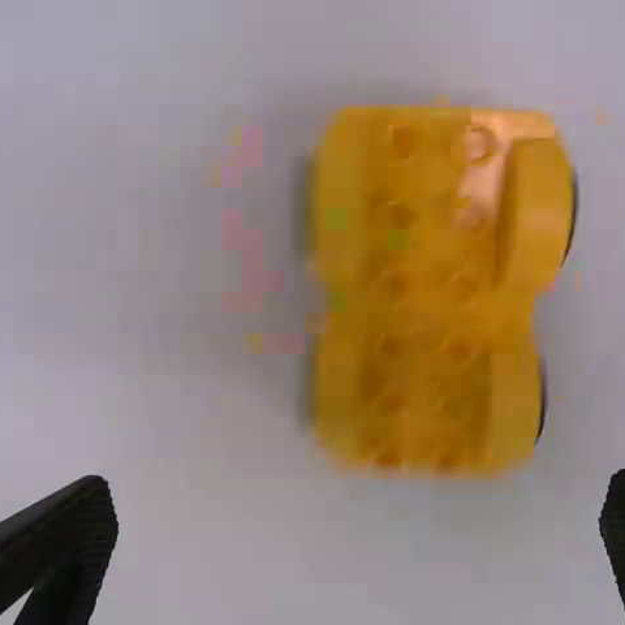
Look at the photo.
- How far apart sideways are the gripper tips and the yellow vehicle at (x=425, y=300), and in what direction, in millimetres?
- Right by 15 millimetres
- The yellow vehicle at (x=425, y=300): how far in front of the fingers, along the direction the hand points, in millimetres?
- 37 millimetres
